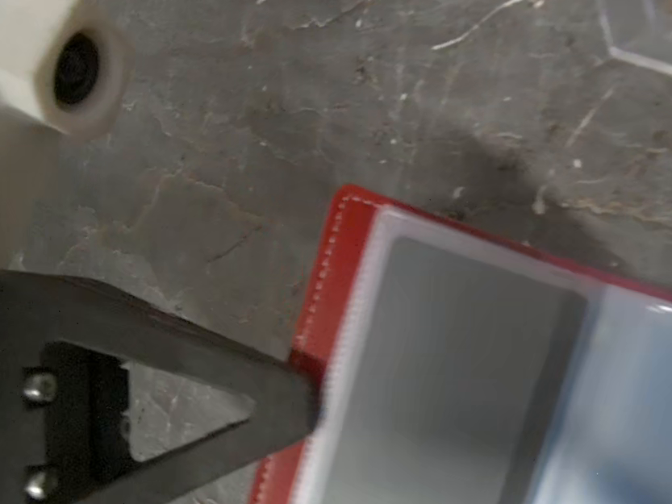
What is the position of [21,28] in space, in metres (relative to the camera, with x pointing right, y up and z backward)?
(-0.071, 0.047, -0.146)

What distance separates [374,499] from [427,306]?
1.98 inches

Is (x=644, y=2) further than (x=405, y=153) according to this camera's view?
No

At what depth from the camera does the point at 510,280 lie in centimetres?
13.7

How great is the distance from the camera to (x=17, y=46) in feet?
0.476

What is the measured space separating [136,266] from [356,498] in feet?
0.651

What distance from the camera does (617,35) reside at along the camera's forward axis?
149mm

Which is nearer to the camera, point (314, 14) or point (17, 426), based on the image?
point (17, 426)

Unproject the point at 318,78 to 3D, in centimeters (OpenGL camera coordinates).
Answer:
(-0.5, 6.2, -22.7)

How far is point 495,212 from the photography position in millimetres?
167

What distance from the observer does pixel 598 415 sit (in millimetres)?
129

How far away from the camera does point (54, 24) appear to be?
0.146 meters

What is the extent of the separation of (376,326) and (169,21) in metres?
0.224

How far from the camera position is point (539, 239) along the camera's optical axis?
0.156 meters

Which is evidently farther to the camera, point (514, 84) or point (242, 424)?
point (514, 84)

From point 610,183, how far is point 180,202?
0.201m

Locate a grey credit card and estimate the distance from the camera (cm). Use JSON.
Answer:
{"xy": [442, 406], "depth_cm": 13.8}

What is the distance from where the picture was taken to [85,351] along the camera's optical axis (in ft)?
0.495
